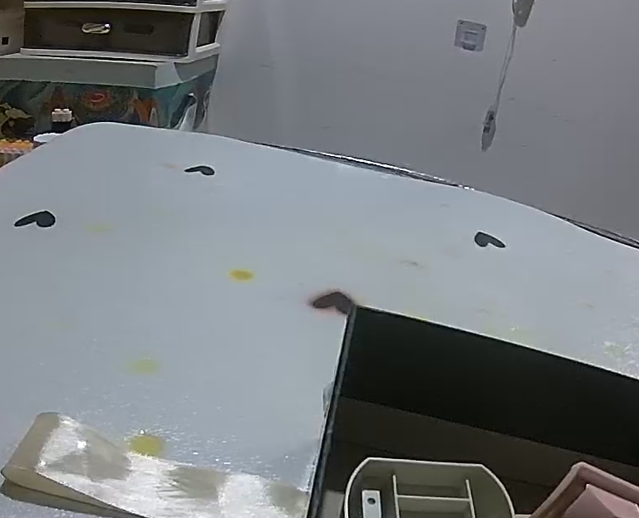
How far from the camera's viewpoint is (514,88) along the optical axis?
116.0cm

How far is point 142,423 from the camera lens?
25.2cm

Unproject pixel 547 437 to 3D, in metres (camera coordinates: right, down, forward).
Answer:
(0.100, 0.074, 0.248)

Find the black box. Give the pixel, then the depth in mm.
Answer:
[547,369], 235 mm

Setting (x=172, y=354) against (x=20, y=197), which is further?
(x=20, y=197)

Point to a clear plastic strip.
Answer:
[131,477]

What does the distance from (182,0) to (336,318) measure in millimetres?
819

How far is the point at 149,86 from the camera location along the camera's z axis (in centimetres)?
96.4

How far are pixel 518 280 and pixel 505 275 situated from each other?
1.1 cm

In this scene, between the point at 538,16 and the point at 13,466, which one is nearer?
the point at 13,466

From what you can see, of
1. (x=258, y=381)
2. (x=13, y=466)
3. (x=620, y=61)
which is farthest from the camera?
(x=620, y=61)

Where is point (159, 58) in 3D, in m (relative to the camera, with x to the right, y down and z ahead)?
(-0.259, -0.350, 0.990)

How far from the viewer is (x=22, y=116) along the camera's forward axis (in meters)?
0.98

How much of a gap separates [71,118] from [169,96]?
167 millimetres

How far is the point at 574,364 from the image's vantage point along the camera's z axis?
23.2 cm

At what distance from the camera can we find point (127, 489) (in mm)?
217

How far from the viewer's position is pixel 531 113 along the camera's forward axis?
3.840 feet

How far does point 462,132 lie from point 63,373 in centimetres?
107.0

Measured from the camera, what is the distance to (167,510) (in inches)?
8.38
